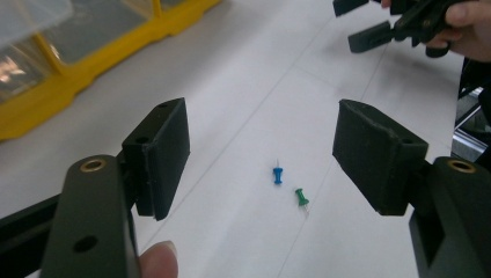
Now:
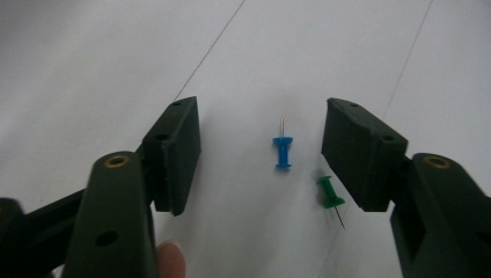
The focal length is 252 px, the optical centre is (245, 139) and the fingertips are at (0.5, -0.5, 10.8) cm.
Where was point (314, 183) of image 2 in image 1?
[293, 193]
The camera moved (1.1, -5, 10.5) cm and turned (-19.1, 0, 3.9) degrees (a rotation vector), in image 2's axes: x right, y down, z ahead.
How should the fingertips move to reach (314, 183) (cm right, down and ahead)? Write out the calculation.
Match in image 1: (293, 193)
Lens distortion: small
Corrected for the turn = (293, 193) rotated by (19.1, 0, -3.9) degrees = (293, 105)
Parallax in y = 105 - 183 = -78 px
Pixels from centre = 105 - 139 = -34 px
Depth = (focal length × move down - pixels from centre × move ahead) / parallax = (252 × (-5) - (-34) × 10.5) / (-78) = (-1260 - (-357)) / (-78) = -903 / (-78) = 11.6 cm
Right of the camera = (x - centre x) × depth / focal length = (314 - 245) × 11.6 / 252 = 3.2 cm
Down from the camera = (y - centre y) × depth / focal length = (183 - 139) × 11.6 / 252 = 2.0 cm
From the fingertips = (right, down, depth) - fingertips = (3.2, 2.0, 11.6) - (0.5, -0.5, 10.8) = (2.7, 2.5, 0.8) cm
Would the fingertips close on that exact spot? no
